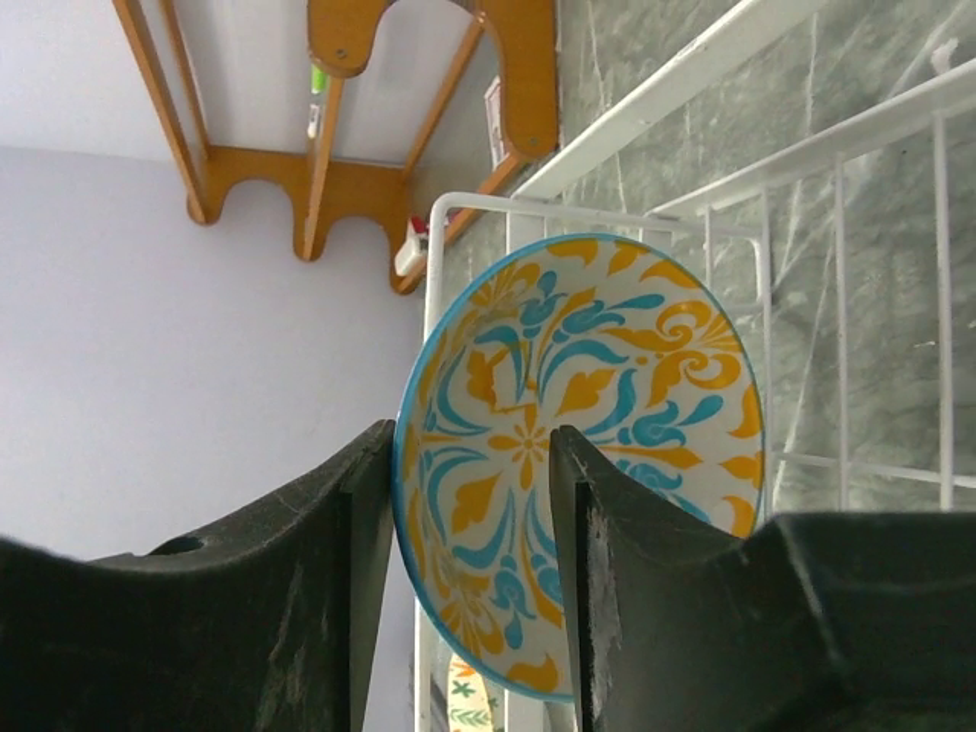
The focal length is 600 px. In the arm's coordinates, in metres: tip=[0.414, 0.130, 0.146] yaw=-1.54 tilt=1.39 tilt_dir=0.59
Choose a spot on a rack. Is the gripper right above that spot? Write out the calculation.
Rack: at (523, 220)
Where the gripper would land: (751, 429)
Gap right in the image ~ -0.052 m
Gap up in the image ~ 0.074 m
Image right, in the arm's axes = (cos(yaw), sin(yaw)) = (cos(-1.54), sin(-1.54)) = (0.031, -1.000)
Image up, in the arm's axes = (-sin(yaw), cos(yaw)) = (1.000, 0.031)
Move = gap right * image right + gap up * image up = -0.052 * (0.031, -1.000) + 0.074 * (1.000, 0.031) = (0.072, 0.054) m
Target = tip + move = (0.414, 0.130) + (0.072, 0.054) = (0.486, 0.184) m
Distance to move = sqrt(0.072**2 + 0.054**2) = 0.090 m
Lined up (within 0.02 m)? 0.090 >= 0.02, so no
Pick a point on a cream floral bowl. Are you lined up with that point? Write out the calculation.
Cream floral bowl: at (584, 331)
Where the gripper would land: (751, 429)
Gap right in the image ~ -0.014 m
Gap up in the image ~ 0.028 m
Image right, in the arm's axes = (cos(yaw), sin(yaw)) = (cos(-1.54), sin(-1.54)) = (0.031, -1.000)
Image up, in the arm's axes = (-sin(yaw), cos(yaw)) = (1.000, 0.031)
Move = gap right * image right + gap up * image up = -0.014 * (0.031, -1.000) + 0.028 * (1.000, 0.031) = (0.028, 0.015) m
Target = tip + move = (0.414, 0.130) + (0.028, 0.015) = (0.442, 0.145) m
Distance to move = sqrt(0.028**2 + 0.015**2) = 0.032 m
Lined up (within 0.02 m)? 0.032 >= 0.02, so no
